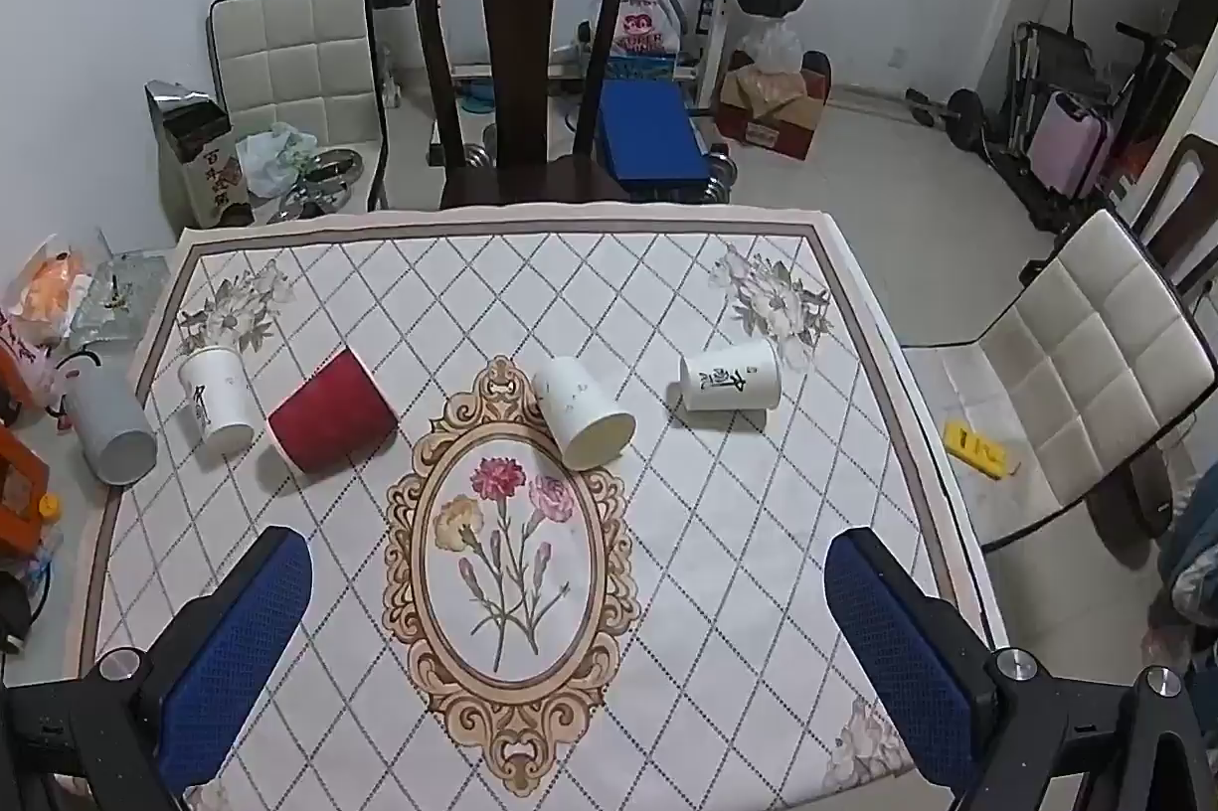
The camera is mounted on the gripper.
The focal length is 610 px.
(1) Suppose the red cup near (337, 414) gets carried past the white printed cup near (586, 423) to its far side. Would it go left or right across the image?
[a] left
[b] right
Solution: b
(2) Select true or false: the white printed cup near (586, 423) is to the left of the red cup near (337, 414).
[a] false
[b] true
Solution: a
